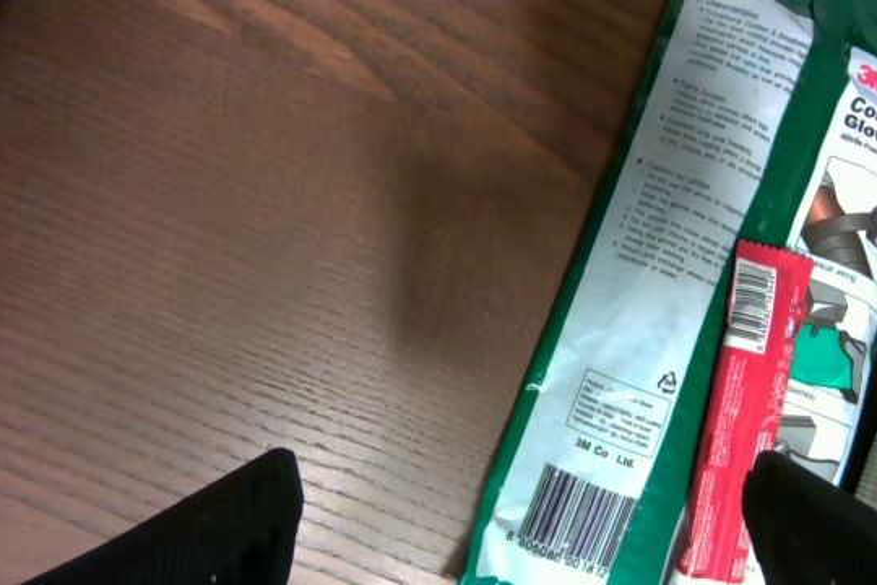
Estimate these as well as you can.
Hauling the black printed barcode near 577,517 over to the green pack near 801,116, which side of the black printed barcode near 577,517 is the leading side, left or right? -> Right
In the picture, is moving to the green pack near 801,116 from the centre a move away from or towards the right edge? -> Towards
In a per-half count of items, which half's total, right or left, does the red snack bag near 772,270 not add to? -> Left
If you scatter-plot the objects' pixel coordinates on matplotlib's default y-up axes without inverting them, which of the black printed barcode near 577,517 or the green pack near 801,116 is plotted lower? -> The green pack
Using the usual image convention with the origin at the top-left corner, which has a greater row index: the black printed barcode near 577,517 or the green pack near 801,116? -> The black printed barcode
